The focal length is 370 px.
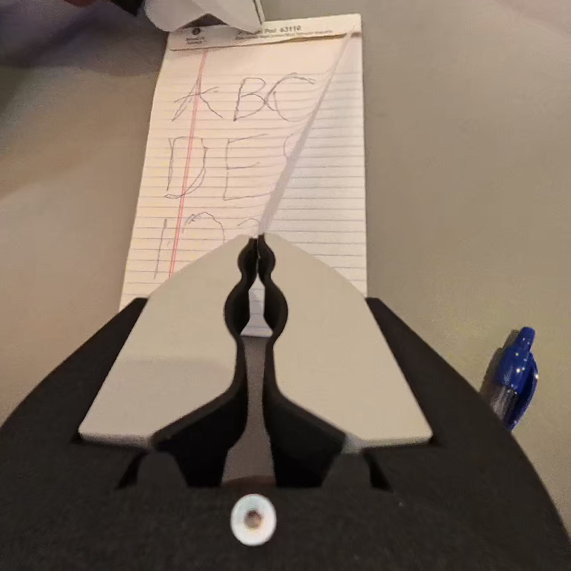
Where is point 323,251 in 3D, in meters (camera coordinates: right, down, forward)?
(0.018, -0.019, 0.193)

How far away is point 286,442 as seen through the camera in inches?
2.97

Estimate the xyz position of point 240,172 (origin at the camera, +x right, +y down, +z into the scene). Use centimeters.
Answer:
(-2.8, -6.7, 20.8)

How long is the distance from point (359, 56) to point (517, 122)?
0.317 feet

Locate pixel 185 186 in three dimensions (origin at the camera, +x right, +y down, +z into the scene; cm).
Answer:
(-6.1, -5.9, 20.8)

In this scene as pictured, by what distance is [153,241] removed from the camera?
0.202 m

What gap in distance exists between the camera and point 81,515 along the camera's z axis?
4.9 centimetres

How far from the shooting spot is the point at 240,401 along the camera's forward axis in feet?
0.240

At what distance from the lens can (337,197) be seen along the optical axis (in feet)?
0.655

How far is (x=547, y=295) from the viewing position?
181 millimetres

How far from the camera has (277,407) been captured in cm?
7.1

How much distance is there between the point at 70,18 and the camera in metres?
0.253

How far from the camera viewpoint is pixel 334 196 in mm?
200
